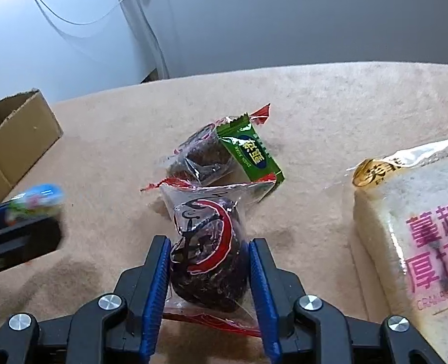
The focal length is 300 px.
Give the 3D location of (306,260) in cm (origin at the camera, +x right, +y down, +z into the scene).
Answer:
(4.1, 3.9, 14.1)

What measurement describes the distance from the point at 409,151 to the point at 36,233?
179 millimetres

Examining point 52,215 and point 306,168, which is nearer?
point 52,215

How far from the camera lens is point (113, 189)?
22.1 cm

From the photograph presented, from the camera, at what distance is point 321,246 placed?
0.474ft

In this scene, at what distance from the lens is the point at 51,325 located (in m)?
0.07

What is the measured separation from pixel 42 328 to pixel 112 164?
0.648 feet

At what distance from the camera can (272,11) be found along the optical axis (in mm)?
618

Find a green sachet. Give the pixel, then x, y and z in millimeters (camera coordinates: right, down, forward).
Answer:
[249, 154], at (15, -16, 176)

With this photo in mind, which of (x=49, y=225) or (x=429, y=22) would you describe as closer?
(x=49, y=225)

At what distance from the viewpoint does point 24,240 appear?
11.4 cm

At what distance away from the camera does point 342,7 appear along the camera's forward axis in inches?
21.97

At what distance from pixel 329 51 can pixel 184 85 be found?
482mm

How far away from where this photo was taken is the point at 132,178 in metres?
0.23

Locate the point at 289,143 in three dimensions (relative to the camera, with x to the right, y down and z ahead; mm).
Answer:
(47, -27, 209)

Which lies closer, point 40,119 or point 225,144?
point 225,144

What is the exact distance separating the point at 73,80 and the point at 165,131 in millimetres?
421

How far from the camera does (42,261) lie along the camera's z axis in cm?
18.0
